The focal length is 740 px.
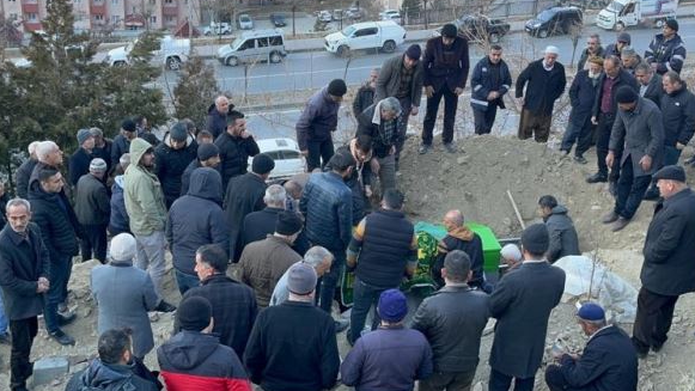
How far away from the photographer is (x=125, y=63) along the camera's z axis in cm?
2016

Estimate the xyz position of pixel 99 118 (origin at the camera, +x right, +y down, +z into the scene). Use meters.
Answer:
(-5.87, -1.82, 17.37)

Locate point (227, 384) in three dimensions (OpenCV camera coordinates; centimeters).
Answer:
(-75, 118, 463)

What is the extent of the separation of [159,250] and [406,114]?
374cm

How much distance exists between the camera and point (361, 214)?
789 cm

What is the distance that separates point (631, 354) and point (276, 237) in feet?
9.08

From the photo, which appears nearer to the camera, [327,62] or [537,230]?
[537,230]

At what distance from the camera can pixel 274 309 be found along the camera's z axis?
16.1 ft

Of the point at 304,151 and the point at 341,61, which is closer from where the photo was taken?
the point at 304,151

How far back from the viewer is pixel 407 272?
632 centimetres

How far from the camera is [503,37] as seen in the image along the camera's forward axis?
121ft

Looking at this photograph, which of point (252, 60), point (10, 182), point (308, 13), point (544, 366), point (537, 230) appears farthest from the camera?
point (308, 13)

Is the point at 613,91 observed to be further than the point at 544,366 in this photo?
Yes

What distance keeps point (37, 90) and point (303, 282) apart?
48.2 ft

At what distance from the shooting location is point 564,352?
5.99 meters

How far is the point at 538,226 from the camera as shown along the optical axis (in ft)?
17.4

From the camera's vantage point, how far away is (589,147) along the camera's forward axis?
34.3 feet

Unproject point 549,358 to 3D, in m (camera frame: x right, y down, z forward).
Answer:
(1.85, 1.49, 6.81)

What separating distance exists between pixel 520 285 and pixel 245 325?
79.3 inches

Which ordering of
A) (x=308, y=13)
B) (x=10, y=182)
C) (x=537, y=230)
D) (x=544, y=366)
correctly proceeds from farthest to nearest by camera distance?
(x=308, y=13) > (x=10, y=182) > (x=544, y=366) > (x=537, y=230)

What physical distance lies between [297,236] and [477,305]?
1.97 meters

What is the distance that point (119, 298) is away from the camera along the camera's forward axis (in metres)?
5.80

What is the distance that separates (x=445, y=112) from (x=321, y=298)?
14.6 feet
